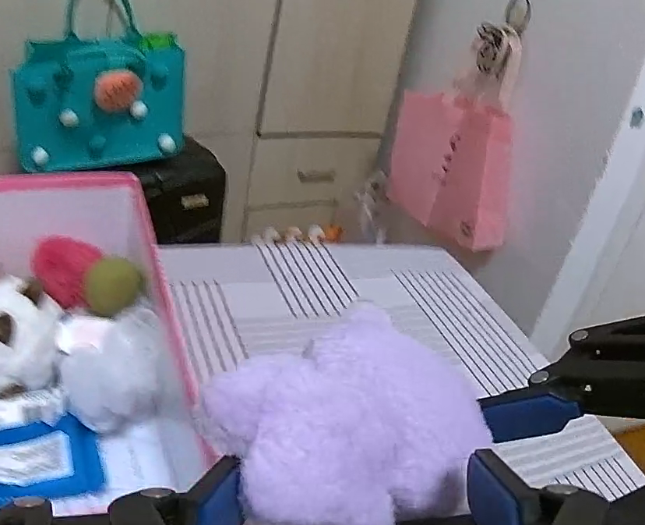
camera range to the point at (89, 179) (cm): 40
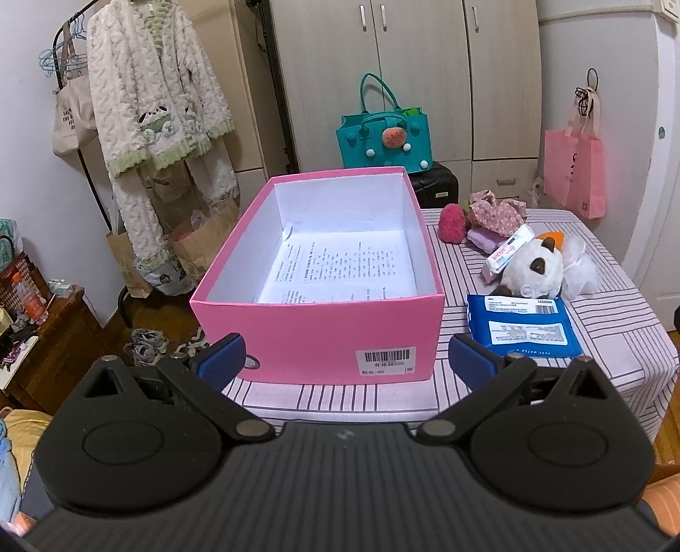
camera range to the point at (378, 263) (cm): 44
